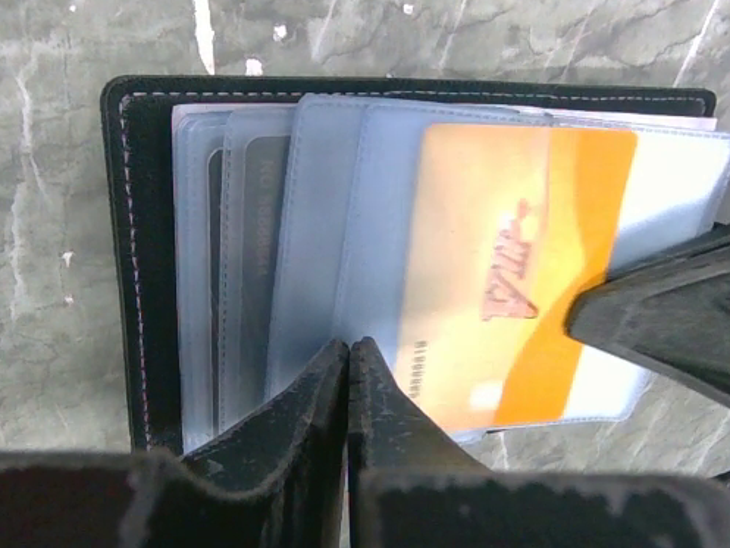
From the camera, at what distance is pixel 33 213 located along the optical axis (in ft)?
0.393

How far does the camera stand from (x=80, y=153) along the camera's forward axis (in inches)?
4.68

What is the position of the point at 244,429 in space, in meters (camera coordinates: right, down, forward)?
(-0.017, 0.022, 0.090)

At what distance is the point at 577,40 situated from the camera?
15.7 cm

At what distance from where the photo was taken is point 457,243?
5.81 inches

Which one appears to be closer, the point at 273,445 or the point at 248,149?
the point at 273,445

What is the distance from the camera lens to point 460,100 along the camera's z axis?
0.485 ft

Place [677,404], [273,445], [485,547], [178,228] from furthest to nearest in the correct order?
[677,404] > [178,228] > [273,445] > [485,547]

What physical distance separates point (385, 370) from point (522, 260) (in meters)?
0.055

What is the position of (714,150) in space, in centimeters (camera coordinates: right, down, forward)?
(8.8, -3.1, 15.8)

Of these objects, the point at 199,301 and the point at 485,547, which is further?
the point at 199,301

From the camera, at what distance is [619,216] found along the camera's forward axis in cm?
15.8

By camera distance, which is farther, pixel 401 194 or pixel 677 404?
pixel 677 404

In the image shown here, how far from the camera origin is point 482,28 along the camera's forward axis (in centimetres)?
14.4

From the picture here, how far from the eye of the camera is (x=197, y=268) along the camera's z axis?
0.130 metres

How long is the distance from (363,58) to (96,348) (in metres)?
0.085

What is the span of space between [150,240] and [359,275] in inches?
1.77

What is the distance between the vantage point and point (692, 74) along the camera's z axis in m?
0.179

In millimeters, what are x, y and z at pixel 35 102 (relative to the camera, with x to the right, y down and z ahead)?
(-58, -31, 112)

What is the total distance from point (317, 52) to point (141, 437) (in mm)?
95

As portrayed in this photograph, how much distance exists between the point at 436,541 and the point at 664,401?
0.245 metres

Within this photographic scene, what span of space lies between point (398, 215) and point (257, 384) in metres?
0.051

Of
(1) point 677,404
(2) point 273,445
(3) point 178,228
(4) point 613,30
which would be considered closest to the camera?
(2) point 273,445
